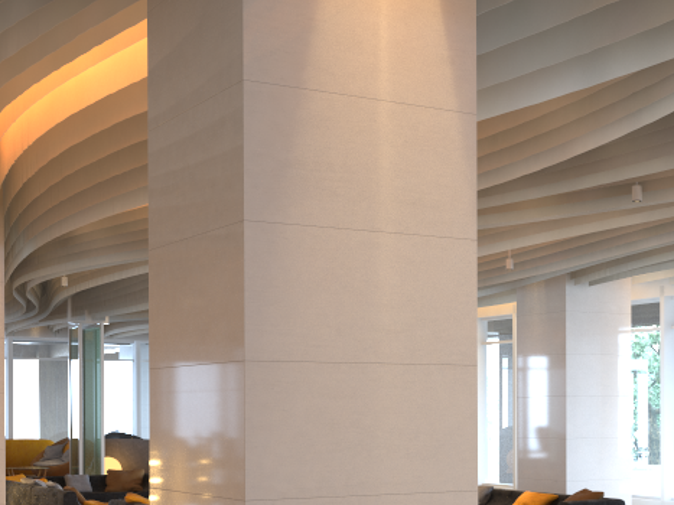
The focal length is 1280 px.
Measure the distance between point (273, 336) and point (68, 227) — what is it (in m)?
8.08

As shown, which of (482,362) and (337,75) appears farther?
(482,362)

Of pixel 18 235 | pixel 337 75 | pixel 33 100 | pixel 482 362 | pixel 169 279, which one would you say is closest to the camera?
pixel 337 75

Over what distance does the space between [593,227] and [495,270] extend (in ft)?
16.6

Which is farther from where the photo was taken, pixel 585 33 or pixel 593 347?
pixel 593 347

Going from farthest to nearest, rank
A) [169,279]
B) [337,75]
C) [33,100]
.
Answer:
[33,100], [169,279], [337,75]

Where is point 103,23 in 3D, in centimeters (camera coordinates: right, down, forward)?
(-141, -138, 828)

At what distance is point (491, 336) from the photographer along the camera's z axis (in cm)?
2492

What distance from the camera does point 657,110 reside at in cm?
815

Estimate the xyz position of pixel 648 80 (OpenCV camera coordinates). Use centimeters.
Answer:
(193, -107, 799)

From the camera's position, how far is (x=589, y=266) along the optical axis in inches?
698

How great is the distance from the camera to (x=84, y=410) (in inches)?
1029

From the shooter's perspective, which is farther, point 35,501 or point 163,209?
point 35,501

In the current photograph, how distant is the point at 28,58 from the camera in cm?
857

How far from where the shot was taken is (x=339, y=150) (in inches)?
240

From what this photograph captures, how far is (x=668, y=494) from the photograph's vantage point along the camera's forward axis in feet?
65.3

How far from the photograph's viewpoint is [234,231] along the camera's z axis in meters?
5.92

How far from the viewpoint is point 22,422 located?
32.0 metres

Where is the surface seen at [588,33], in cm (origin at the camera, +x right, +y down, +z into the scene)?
(136, -117, 702)

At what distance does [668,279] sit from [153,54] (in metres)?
14.7

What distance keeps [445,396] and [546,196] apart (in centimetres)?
619

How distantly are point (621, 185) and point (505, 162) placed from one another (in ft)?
6.00

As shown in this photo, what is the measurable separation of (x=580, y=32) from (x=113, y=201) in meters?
6.36
